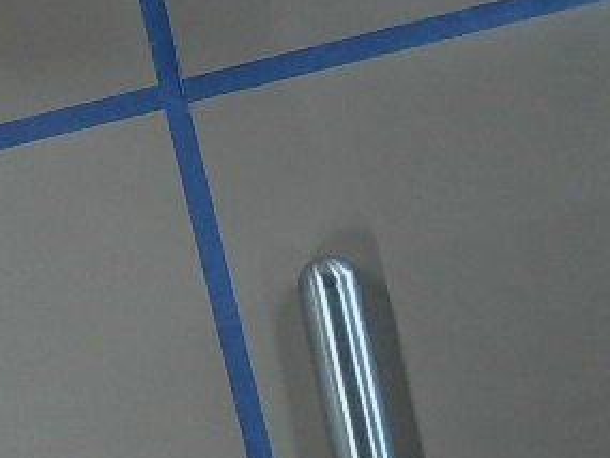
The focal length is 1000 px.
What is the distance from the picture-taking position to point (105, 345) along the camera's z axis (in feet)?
1.279

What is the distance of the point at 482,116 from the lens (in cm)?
39.9

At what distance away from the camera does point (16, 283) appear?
39.0 cm

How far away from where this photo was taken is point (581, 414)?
0.393 metres

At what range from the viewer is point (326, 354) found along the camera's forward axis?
0.379 metres

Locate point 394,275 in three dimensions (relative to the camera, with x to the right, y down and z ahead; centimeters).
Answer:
(3.5, 1.8, 39.5)

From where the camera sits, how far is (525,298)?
395 mm

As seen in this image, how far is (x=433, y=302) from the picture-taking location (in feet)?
1.295

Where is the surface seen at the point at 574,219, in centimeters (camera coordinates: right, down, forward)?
(10.5, -0.3, 39.8)

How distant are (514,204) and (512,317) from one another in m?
0.044

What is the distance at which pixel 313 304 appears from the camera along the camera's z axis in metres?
0.381

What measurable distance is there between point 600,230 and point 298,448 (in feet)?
0.478

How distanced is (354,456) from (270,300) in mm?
69

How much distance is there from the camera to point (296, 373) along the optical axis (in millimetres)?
392

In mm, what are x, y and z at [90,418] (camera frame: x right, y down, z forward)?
(-85, 75, 388)

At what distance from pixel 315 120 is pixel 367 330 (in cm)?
8.5

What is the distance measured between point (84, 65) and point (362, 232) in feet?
0.422

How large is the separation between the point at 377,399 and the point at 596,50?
0.160 meters
